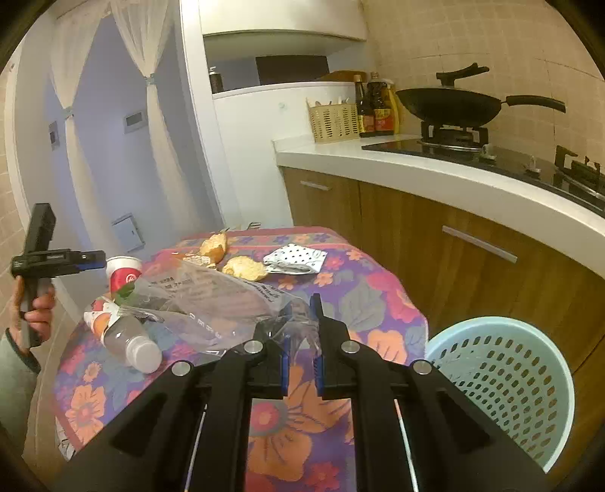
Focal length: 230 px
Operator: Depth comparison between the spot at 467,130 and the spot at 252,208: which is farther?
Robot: I'd go with the spot at 252,208.
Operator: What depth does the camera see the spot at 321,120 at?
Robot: The spot at 321,120 sits about 73.0 cm away.
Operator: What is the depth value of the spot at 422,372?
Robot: The spot at 422,372 sits about 6.2 cm away.
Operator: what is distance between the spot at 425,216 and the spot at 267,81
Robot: Just about 208.5 cm.
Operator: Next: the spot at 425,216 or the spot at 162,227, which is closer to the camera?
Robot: Closer: the spot at 425,216
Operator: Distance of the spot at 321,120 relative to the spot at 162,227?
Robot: Estimated: 188.4 cm.
